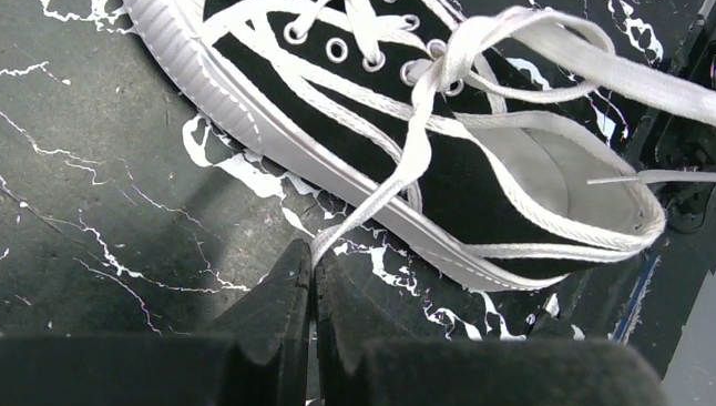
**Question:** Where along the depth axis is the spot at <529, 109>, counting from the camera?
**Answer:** 7.6 in

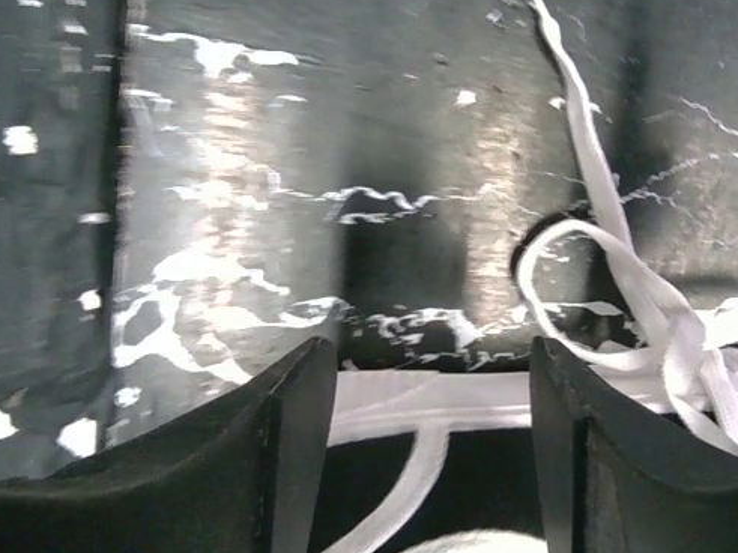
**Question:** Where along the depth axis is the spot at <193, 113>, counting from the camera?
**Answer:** 7.8 in

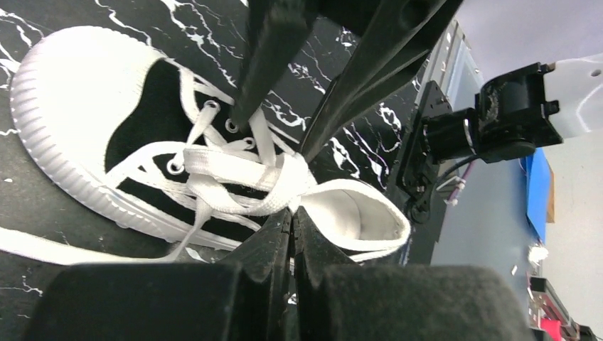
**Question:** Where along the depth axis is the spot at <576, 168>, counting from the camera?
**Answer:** 86.6 in

